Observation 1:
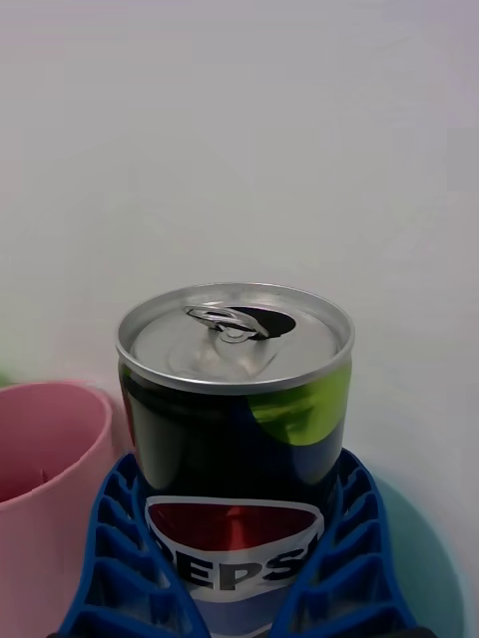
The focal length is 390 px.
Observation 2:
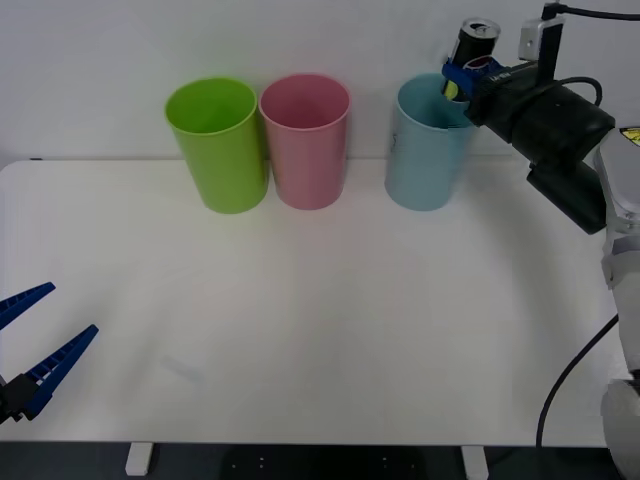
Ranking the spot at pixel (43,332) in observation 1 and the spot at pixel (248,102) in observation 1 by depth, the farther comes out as the spot at pixel (43,332) in observation 1.
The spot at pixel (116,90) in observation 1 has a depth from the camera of 25 cm.
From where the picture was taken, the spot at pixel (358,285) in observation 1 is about 23 cm away.
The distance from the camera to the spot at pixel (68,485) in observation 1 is 27 cm.
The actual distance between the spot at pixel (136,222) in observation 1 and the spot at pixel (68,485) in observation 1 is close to 19 cm.
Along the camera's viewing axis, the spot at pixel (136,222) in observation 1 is 27 cm out.
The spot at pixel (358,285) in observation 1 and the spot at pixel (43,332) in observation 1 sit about 28 cm from each other.
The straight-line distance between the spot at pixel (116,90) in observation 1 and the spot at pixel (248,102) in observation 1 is 9 cm.
